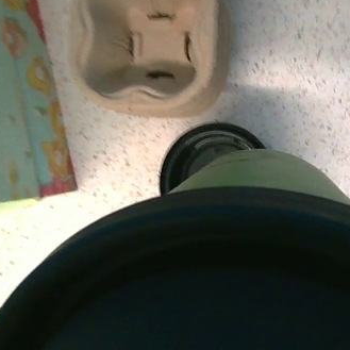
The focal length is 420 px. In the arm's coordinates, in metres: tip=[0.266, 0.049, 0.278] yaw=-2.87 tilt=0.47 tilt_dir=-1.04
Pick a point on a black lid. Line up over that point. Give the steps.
Black lid: pixel (257, 333)
Where the gripper would land: (279, 206)
Error right in the image ≈ 0.008 m, after correcting for the viewing angle (in raw pixels, the point is left of the landing spot)
Error up in the image ≈ 0.014 m, after correcting for the viewing angle (in raw pixels, the point is below the landing spot)
Image right, in the arm's axes = (cos(yaw), sin(yaw)) = (cos(-2.87), sin(-2.87)) = (-0.963, -0.268)
Image up, in the arm's axes = (-sin(yaw), cos(yaw)) = (0.268, -0.963)
Move = error right × image right + error up × image up = 0.008 × (-0.963, -0.268) + 0.014 × (0.268, -0.963) = (-0.004, -0.016) m
Target = tip + move = (0.266, 0.049) + (-0.004, -0.016) = (0.262, 0.033) m
Distance to move = √((-0.004)² + (-0.016)²) = 0.016 m
Lined up before moving (within 0.02 m)? 0.016 < 0.02, so yes
